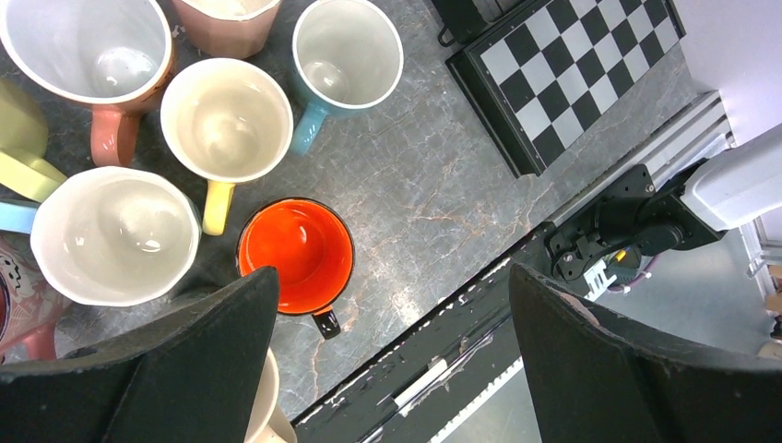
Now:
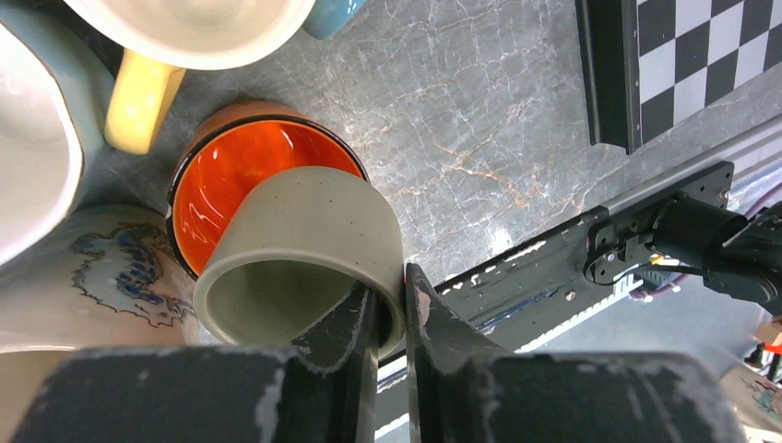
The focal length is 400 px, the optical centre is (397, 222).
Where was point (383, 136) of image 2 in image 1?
[360, 207]
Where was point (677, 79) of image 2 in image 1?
[551, 119]
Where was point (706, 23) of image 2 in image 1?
[554, 82]
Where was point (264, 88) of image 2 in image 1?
[277, 195]
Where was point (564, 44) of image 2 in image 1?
[467, 120]
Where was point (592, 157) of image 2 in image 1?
[521, 187]
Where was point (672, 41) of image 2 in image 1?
[535, 98]
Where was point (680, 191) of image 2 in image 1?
[606, 194]
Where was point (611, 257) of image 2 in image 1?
[570, 257]
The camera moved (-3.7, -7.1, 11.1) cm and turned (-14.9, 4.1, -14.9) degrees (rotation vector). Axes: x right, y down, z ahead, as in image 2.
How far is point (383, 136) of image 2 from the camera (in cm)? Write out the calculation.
Match in image 1: (360, 207)
Lens distortion: small
With the camera's turn undone = (360, 207) rotated by (14.9, -4.1, 14.9) degrees = (348, 86)
Shift in y = 86 − 136 = -50 px
Pixels from centre = 86 − 222 = -136 px
Depth = (focal length × move down − pixels from centre × move ahead) / shift = (400 × (-7.1) − (-136) × 11.1) / (-50) = (-2840 − (-1509.6)) / (-50) = -1330.4 / (-50) = 26.6 cm
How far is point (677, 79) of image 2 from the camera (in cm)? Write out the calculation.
Match in image 1: (551, 119)
Lens distortion: small
With the camera's turn undone = (551, 119) rotated by (14.9, -4.1, 14.9) degrees = (568, 48)
Shift in x = 568 − 677 = -109 px
Pixels from centre = 568 − 397 = 171 px
Depth = (focal length × move right − pixels from centre × move ahead) / shift = (400 × (-3.7) − 171 × 11.1) / (-109) = (-1480 − 1898.1) / (-109) = -3378.1 / (-109) = 31.0 cm
